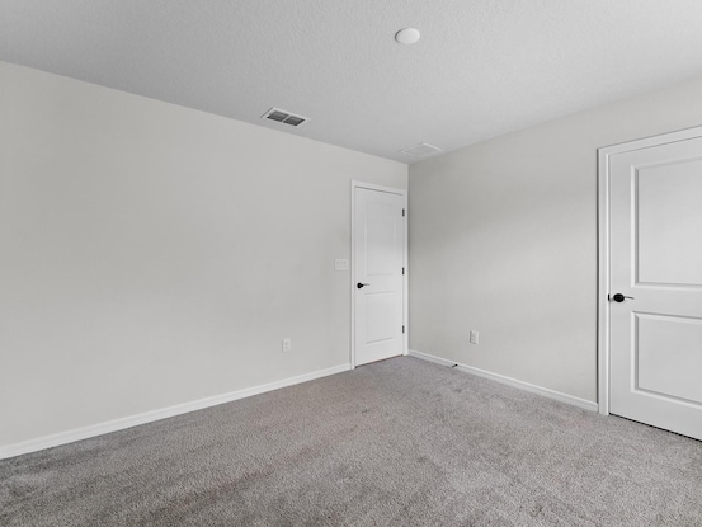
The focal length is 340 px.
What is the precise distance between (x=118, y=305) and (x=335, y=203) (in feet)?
7.07

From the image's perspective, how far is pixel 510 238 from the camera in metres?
3.29

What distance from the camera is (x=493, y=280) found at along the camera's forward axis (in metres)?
3.45

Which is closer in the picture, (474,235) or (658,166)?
(658,166)

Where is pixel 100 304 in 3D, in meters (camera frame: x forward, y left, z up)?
(2.56, 1.77, -0.29)

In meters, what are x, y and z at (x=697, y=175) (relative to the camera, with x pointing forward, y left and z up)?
(2.19, -2.37, 0.60)

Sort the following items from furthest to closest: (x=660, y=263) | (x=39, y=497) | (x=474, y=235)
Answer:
(x=474, y=235)
(x=660, y=263)
(x=39, y=497)

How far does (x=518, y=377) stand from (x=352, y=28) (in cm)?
319

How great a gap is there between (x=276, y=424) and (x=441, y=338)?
2.17 m

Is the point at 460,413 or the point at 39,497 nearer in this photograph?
the point at 39,497

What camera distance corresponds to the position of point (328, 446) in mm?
2299

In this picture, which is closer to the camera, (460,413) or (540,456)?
(540,456)

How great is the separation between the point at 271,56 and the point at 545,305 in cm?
296

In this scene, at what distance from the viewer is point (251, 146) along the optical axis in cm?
322

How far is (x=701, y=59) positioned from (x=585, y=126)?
31.1 inches

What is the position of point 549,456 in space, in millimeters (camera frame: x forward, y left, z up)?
(2089, -1252, -1214)

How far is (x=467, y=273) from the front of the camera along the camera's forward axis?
3696 millimetres

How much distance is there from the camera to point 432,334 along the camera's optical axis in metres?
4.13

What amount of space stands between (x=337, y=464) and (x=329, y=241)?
2.20 metres

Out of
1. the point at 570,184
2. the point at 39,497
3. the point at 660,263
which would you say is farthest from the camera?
the point at 570,184

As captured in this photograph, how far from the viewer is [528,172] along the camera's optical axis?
3.14 m

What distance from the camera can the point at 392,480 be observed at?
1.92 metres

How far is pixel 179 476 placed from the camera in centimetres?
203
